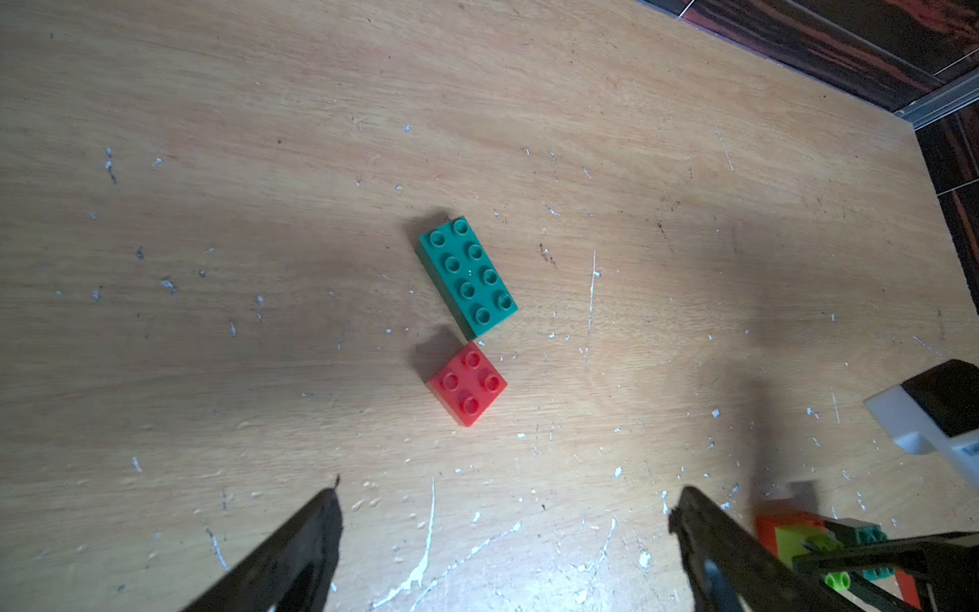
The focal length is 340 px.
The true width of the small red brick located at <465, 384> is 3.3 centimeters.
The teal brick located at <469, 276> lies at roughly 20.4 centimeters from the camera.
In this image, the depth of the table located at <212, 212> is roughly 17.8 centimeters.
